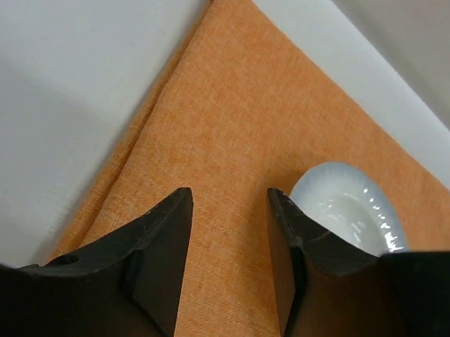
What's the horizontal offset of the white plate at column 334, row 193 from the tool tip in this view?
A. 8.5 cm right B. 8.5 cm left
A
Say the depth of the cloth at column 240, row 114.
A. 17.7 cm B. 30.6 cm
B
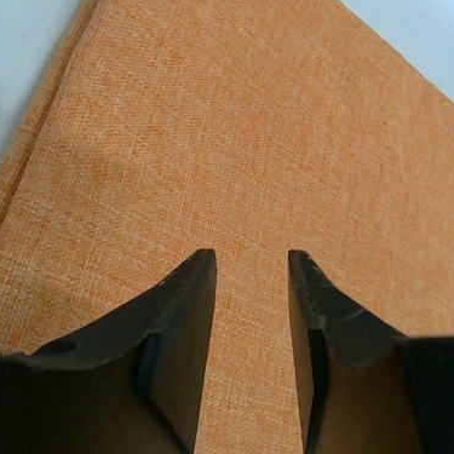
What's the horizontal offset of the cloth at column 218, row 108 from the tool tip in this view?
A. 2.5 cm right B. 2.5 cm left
B
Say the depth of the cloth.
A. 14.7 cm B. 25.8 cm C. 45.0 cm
B
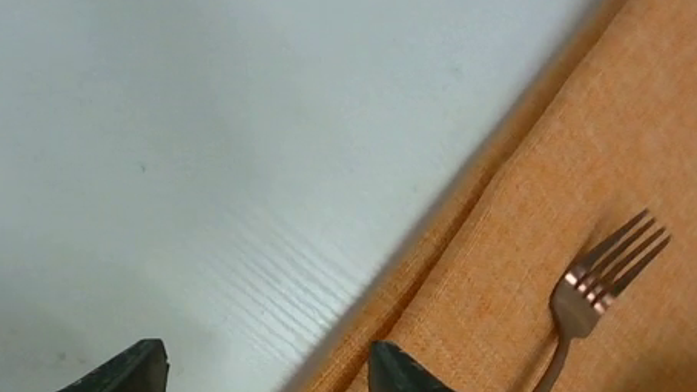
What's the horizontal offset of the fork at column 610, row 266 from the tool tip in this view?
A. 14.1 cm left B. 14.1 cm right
B
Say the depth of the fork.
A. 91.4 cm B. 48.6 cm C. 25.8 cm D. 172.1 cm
C
